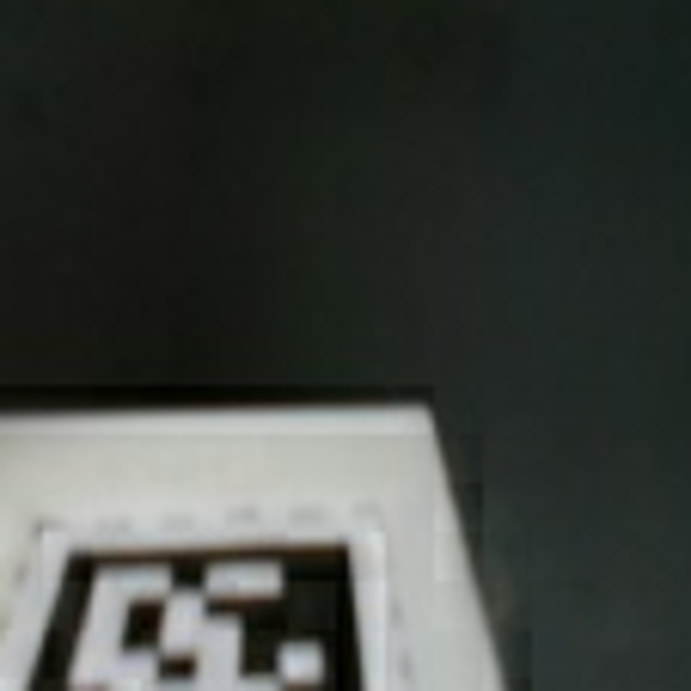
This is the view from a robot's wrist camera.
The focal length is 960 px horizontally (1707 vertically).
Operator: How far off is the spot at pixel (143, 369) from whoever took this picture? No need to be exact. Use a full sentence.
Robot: The spot at pixel (143, 369) has a depth from the camera of 136 millimetres.
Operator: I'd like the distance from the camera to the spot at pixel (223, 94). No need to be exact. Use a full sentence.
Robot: The camera's distance to the spot at pixel (223, 94) comes out to 129 millimetres.
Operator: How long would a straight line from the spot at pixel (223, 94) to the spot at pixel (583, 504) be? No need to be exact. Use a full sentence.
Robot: In the real scene, the spot at pixel (223, 94) and the spot at pixel (583, 504) are separated by 62 millimetres, point to point.
